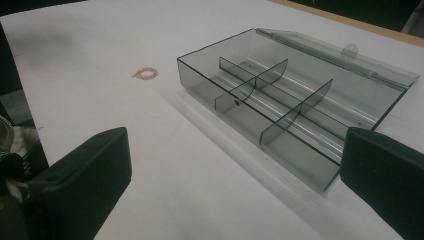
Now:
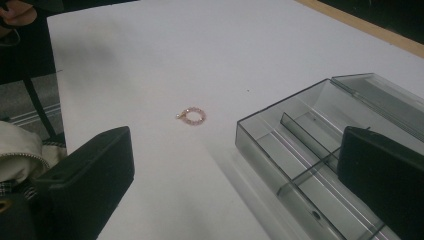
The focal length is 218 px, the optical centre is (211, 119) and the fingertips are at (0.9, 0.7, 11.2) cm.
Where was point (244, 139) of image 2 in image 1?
[185, 71]
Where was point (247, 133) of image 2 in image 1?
[187, 65]
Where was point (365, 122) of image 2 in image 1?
[284, 57]
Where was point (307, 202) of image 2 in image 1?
[231, 96]
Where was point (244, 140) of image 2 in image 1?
[186, 73]
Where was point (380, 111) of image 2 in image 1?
[294, 45]
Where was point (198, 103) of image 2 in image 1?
[150, 64]
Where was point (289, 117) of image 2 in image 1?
[226, 60]
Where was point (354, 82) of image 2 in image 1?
[275, 32]
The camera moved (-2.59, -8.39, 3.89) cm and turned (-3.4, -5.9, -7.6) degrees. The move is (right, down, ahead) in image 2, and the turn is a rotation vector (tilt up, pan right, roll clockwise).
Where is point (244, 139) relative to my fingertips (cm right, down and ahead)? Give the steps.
Same point in image 1: (185, 71)
Lens distortion: small
Without the rotation = (185, 71) rotated by (3.4, 5.9, 7.6) degrees = (215, 56)
Disparity in y = 56 − 139 = -83 px
Pixels from centre = 56 − 119 = -63 px
Depth = (focal length × move down − pixels from centre × move ahead) / disparity = (218 × (-8.39) − (-63) × 3.89) / (-83) = (-1829.02 − (-245.07)) / (-83) = -1583.95 / (-83) = 19.1 cm
Right of the camera = (x − centre x) × depth / focal length = (244 − 211) × 19.1 / 218 = 2.9 cm
Down from the camera = (y − centre y) × depth / focal length = (139 − 119) × 19.1 / 218 = 1.8 cm
Offset = (right, down, depth) − fingertips = (2.9, 1.8, 19.1) − (0.9, 0.7, 11.2) = (2.0, 1.1, 7.9) cm
Would closing now pinch that exact spot? no
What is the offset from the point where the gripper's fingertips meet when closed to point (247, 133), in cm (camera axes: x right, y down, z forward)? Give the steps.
Same point in image 1: (187, 65)
Lens distortion: small
Without the rotation = (187, 65) rotated by (3.4, 5.9, 7.6) degrees = (218, 50)
Disparity in y = 50 − 133 = -83 px
Pixels from centre = 50 − 119 = -69 px
Depth = (focal length × move down − pixels from centre × move ahead) / disparity = (218 × (-8.39) − (-69) × 3.89) / (-83) = (-1829.02 − (-268.41)) / (-83) = -1560.61 / (-83) = 18.8 cm
Right of the camera = (x − centre x) × depth / focal length = (247 − 211) × 18.8 / 218 = 3.1 cm
Down from the camera = (y − centre y) × depth / focal length = (133 − 119) × 18.8 / 218 = 1.2 cm
Offset = (right, down, depth) − fingertips = (3.1, 1.2, 18.8) − (0.9, 0.7, 11.2) = (2.2, 0.5, 7.6) cm
Would closing now pinch that exact spot? no
